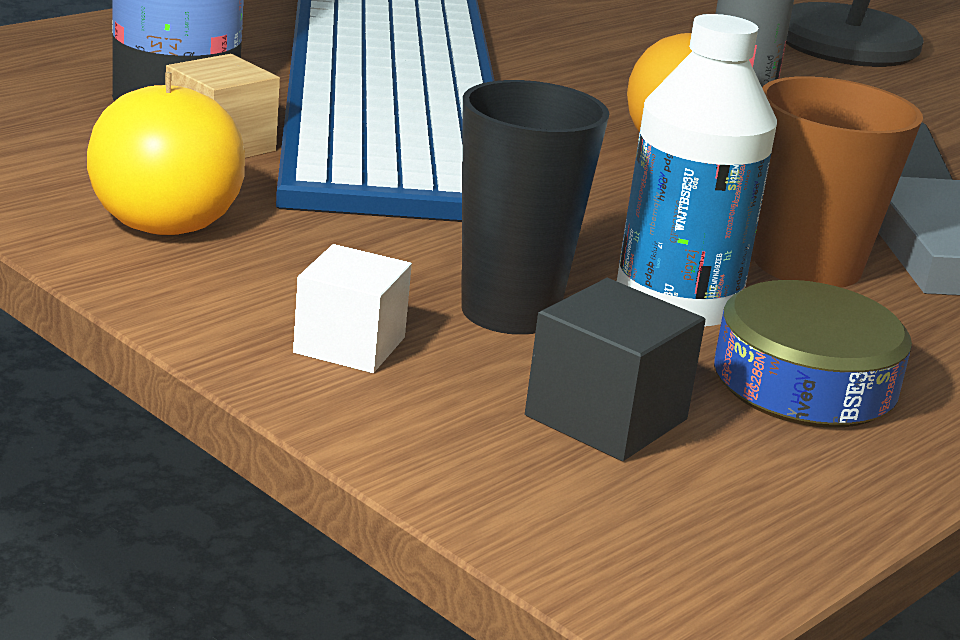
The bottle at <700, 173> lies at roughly 78.5 cm from the camera.
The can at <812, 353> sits 73.0 cm from the camera.
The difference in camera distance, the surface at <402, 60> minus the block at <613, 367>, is 39.6 cm.
